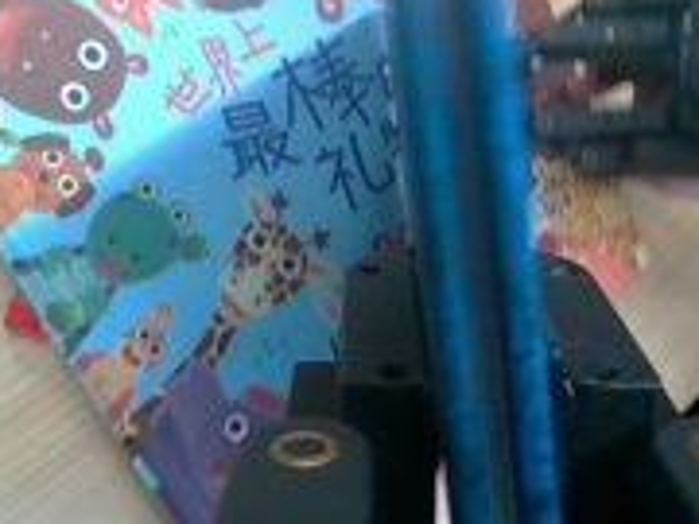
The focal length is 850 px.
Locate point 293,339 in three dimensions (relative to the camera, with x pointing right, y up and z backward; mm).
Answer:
(-21, -30, -322)

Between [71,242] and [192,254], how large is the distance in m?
0.04

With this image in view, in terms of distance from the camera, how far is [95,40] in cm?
29.1

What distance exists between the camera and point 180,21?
0.31m

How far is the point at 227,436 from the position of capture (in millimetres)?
307

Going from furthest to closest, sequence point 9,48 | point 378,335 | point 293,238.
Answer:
point 293,238
point 9,48
point 378,335

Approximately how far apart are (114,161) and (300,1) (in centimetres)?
9.8

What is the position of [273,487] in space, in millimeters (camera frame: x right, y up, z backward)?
(-6, -19, -71)

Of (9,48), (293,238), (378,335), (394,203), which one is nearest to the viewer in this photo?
(378,335)

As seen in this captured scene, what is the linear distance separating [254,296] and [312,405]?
22.5 centimetres

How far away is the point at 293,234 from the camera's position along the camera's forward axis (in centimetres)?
32.5

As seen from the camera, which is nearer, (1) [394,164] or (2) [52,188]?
(2) [52,188]

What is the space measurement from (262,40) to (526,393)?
272 mm

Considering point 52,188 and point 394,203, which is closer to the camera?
point 52,188

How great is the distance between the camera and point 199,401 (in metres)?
0.30

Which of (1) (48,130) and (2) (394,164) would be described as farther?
(2) (394,164)

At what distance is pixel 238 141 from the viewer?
1.035 ft

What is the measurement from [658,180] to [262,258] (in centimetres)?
16.8

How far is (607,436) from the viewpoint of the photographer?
0.08 meters

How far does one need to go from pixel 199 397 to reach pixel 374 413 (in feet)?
0.75

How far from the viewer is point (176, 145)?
0.996ft

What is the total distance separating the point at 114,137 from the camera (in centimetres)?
29.3

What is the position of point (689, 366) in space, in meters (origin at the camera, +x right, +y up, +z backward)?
(0.193, -0.059, -0.468)
